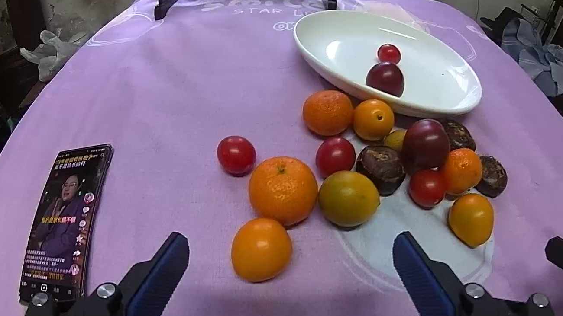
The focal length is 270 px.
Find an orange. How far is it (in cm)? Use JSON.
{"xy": [262, 249], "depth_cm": 14.1}
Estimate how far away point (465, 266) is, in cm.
15.9
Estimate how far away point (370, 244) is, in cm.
17.3
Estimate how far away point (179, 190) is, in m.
0.192
